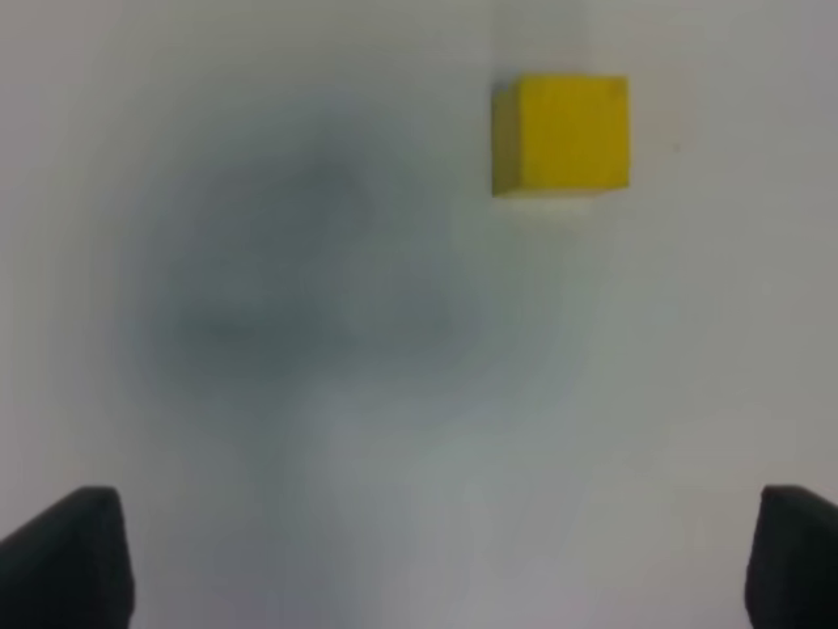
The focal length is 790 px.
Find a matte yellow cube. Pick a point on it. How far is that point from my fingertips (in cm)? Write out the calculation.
Where the fingertips would meet: at (448, 513), depth ≈ 12.4 cm
Matte yellow cube: at (559, 125), depth ≈ 27.9 cm
Ahead = object depth − fingertip depth = 27.9 − 12.4 = 15.5 cm
Right of the fingertips ≈ 4.3 cm
Down from the fingertips ≈ -9.8 cm
Distance = √(ahead² + right² + down²) = √(15.5² + 4.3² + (-9.8)²) = 18.8 cm
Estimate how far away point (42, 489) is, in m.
0.288
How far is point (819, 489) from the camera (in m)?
0.340
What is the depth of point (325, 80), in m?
0.306
